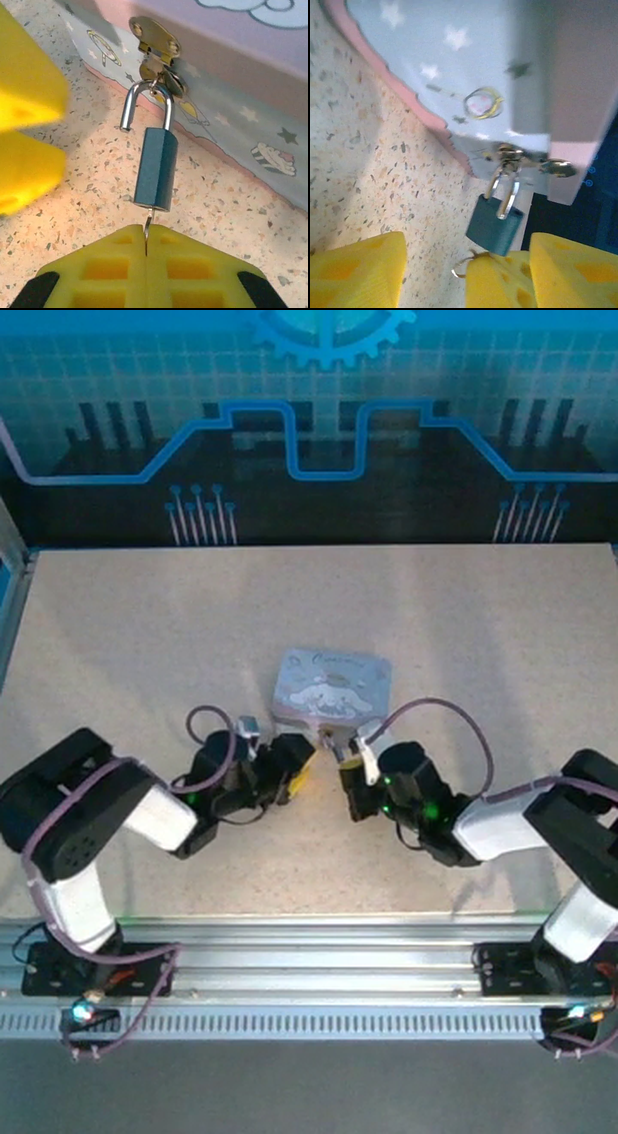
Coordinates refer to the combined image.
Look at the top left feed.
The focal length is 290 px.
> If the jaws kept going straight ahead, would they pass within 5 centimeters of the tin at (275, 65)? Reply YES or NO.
NO.
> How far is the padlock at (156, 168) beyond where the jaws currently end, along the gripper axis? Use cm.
1.1 centimeters.
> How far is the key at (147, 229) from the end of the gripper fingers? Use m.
0.008 meters.
